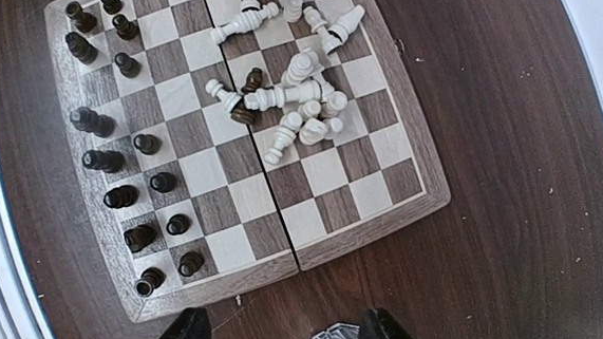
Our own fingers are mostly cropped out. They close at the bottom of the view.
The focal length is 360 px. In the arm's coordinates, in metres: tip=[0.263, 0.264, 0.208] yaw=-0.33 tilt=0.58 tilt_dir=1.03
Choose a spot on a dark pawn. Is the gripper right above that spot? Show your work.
Dark pawn: pixel (85, 52)
Going straight down, the gripper lands at: (252, 245)
Offset right in the image ≈ -0.132 m
Offset up in the image ≈ 0.145 m
Image right, in the arm's axes = (cos(yaw), sin(yaw)) = (cos(-0.33), sin(-0.33)) = (0.946, -0.324)
Image up, in the arm's axes = (-sin(yaw), cos(yaw)) = (0.324, 0.946)
Move = offset right × image right + offset up × image up = -0.132 × (0.946, -0.324) + 0.145 × (0.324, 0.946) = (-0.078, 0.180) m
Goal = tip + move = (0.263, 0.264) + (-0.078, 0.180) = (0.185, 0.444) m
Length of the move = √((-0.078)² + 0.180²) = 0.196 m
Lined up (within 0.02 m)? 0.196 ≥ 0.02, so no
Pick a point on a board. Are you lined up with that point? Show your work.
Board: pixel (267, 223)
Going straight down, the gripper lands at: (252, 245)
Offset right in the image ≈ 0.012 m
Offset up in the image ≈ 0.018 m
Image right, in the arm's axes = (cos(yaw), sin(yaw)) = (cos(-0.33), sin(-0.33)) = (0.946, -0.324)
Image up, in the arm's axes = (-sin(yaw), cos(yaw)) = (0.324, 0.946)
Move = offset right × image right + offset up × image up = 0.012 × (0.946, -0.324) + 0.018 × (0.324, 0.946) = (0.017, 0.013) m
Goal = tip + move = (0.263, 0.264) + (0.017, 0.013) = (0.280, 0.277) m
Length of the move = √(0.017² + 0.013²) = 0.021 m
Lined up (within 0.02 m)? 0.021 ≥ 0.02, so no
